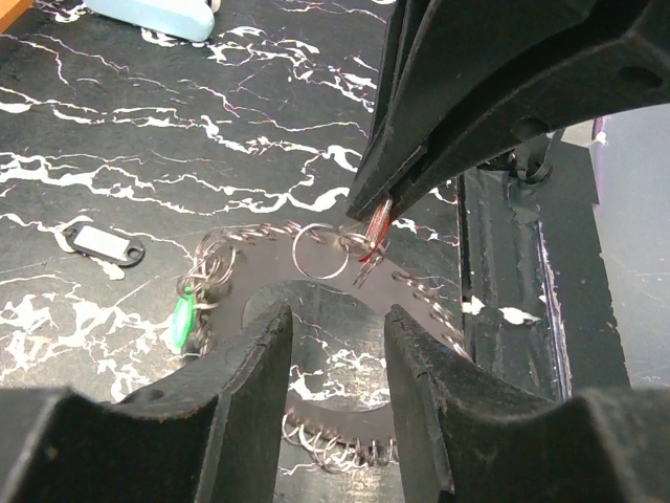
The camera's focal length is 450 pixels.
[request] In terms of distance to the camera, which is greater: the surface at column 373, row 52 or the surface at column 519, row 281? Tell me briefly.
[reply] I think the surface at column 373, row 52.
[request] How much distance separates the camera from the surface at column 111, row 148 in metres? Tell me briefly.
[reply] Close to 0.326m.
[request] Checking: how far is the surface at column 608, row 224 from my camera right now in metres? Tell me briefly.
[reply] Close to 0.384m.
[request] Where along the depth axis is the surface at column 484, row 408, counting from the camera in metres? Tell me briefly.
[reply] 0.064m, roughly.
